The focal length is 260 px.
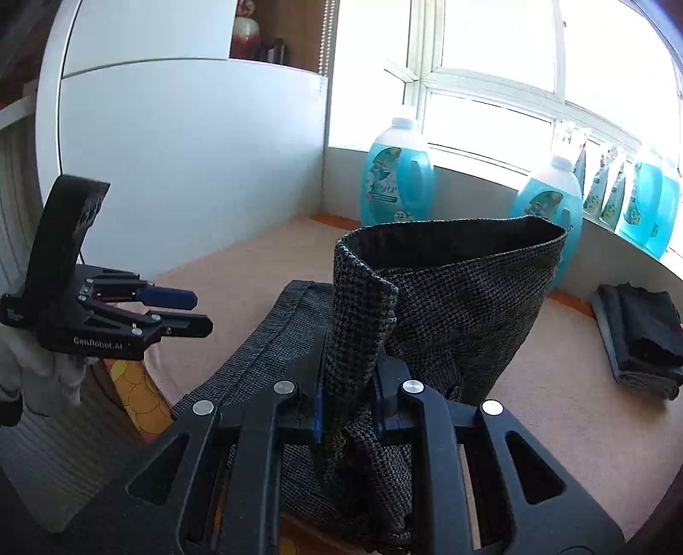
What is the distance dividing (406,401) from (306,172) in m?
0.672

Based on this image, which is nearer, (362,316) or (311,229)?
(362,316)

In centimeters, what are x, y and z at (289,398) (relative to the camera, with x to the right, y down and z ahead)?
(-1.6, 3.8, 7.2)

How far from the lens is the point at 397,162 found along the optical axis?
1.661 feet

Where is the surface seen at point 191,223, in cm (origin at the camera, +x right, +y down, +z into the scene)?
(-29.0, -9.0, 43.7)

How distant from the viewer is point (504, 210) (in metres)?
0.468

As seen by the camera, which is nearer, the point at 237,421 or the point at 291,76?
the point at 237,421

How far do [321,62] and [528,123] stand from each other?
102.3 cm

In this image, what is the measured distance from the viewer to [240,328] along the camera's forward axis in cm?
29.3

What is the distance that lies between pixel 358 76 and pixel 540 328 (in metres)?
0.807

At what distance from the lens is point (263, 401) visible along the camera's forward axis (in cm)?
7.0

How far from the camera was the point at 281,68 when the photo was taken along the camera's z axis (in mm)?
445

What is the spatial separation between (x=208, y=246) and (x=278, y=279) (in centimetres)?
20.8

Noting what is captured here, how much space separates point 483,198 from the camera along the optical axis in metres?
0.489

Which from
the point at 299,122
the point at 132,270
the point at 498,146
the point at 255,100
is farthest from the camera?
the point at 498,146

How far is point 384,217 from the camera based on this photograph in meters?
0.564

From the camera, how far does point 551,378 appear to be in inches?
9.44

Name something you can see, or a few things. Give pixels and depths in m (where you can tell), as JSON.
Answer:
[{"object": "pants", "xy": [448, 299]}, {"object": "white cabinet", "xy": [192, 171], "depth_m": 0.397}]
